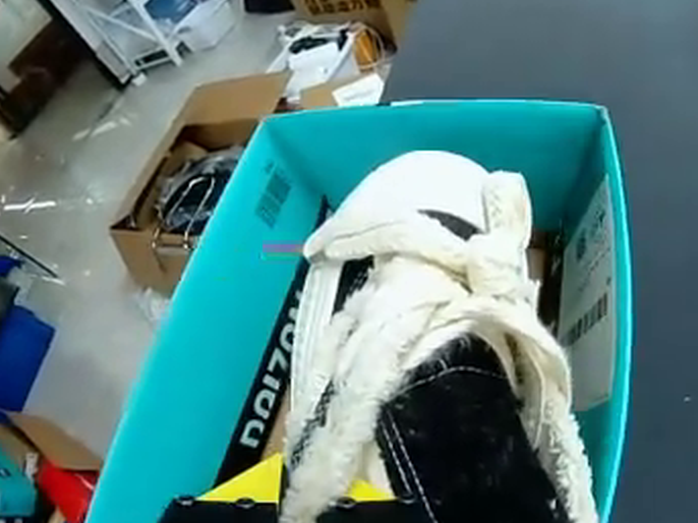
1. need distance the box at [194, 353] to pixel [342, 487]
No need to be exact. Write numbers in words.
sixteen centimetres
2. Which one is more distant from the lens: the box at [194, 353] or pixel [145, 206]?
pixel [145, 206]
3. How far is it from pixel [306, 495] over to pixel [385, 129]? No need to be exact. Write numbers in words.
twenty-two centimetres
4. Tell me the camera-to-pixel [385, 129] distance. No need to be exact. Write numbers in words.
twenty-six centimetres
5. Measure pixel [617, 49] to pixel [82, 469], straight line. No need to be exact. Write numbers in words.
one hundred fifty-five centimetres
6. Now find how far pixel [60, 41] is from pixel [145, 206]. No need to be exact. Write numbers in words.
two hundred seventy-two centimetres
